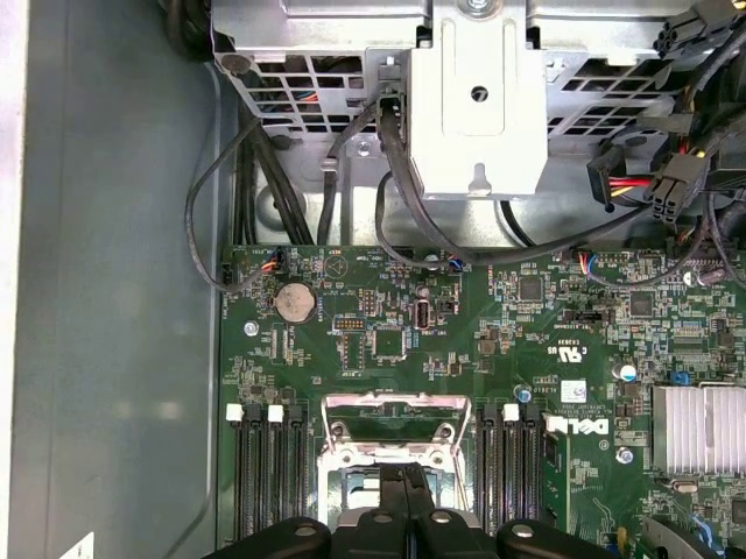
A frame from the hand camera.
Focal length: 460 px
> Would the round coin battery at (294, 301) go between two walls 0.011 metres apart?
no
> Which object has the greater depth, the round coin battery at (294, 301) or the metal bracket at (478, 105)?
the round coin battery
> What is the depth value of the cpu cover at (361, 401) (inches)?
9.4 inches
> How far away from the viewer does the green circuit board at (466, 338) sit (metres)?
0.241 metres
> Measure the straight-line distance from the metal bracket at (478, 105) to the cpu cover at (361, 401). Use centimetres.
15.2 centimetres
